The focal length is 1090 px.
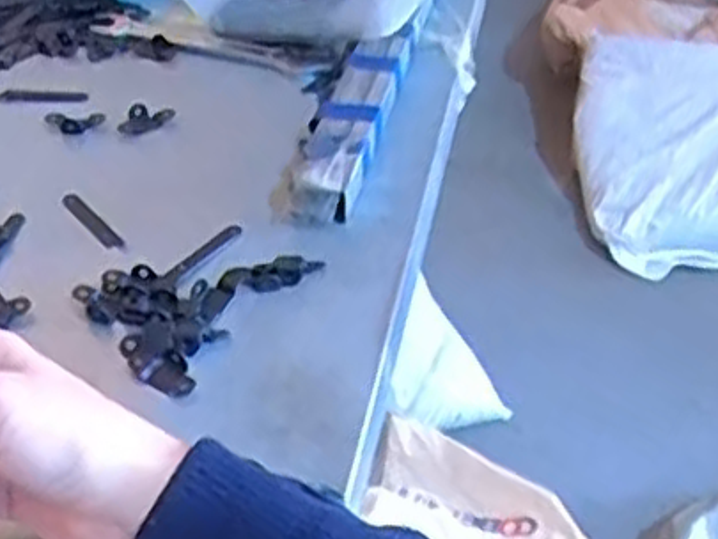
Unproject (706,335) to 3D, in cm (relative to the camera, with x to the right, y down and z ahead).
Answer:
(54.8, 10.5, 171.9)

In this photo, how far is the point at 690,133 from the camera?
1.78 m

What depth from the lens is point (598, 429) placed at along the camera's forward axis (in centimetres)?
164.7

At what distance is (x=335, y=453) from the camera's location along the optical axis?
0.42 meters

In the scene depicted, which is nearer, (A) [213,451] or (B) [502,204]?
(A) [213,451]

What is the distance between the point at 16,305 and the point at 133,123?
15.5 centimetres

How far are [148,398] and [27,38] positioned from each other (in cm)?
33.4

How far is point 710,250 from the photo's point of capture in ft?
6.04

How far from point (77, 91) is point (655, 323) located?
1297 millimetres

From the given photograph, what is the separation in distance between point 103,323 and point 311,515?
0.18m

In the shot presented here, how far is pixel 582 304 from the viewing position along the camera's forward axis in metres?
1.80

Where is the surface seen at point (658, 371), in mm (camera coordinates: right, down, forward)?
(462, 157, 1680)

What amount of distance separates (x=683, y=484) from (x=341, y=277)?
1.26 meters

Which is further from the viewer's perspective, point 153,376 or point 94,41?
point 94,41

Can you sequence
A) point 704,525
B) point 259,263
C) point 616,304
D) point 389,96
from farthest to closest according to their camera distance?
point 616,304, point 704,525, point 389,96, point 259,263

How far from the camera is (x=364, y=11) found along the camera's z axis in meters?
0.64

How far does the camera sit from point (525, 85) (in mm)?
2178

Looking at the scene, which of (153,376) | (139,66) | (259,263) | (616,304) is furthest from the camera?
(616,304)

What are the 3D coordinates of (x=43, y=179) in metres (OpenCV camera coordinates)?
(-0.167, -0.047, 0.573)

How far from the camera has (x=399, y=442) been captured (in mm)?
1418

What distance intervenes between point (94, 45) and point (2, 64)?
0.06 metres

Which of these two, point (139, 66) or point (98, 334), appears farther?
point (139, 66)

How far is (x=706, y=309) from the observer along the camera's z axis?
1.78 metres
